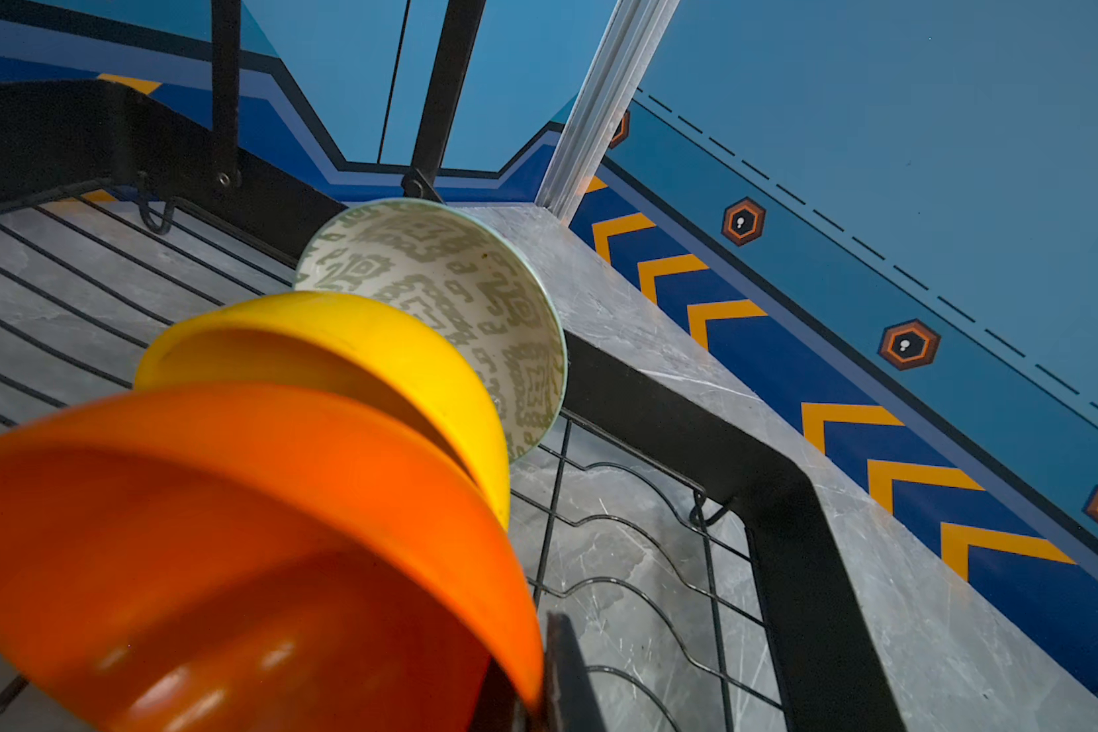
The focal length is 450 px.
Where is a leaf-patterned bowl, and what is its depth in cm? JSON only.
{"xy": [407, 253], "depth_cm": 18.7}
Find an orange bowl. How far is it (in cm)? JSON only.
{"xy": [266, 678], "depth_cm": 11.6}
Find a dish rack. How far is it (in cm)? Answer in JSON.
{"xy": [54, 168], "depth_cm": 21.0}
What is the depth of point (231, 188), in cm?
23.1
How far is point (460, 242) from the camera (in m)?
0.179
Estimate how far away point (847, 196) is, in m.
0.433
